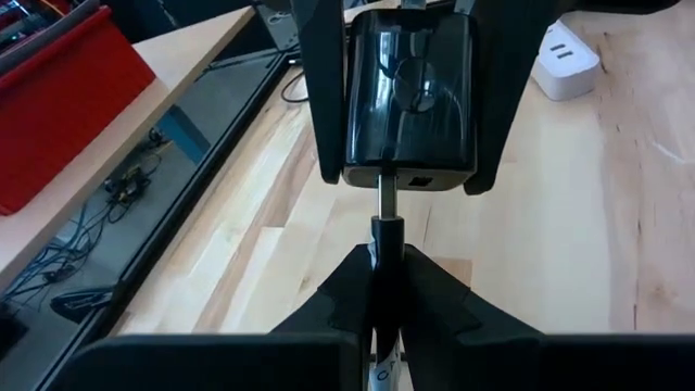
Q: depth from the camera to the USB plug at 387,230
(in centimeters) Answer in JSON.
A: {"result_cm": 8.7}
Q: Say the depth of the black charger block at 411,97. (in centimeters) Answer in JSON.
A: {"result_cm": 8.1}
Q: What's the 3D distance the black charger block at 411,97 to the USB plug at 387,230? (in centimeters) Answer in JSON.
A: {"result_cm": 3.2}
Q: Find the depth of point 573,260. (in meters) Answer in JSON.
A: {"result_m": 0.239}
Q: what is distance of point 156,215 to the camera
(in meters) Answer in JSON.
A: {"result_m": 2.047}
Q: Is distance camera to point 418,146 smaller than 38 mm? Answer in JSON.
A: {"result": false}
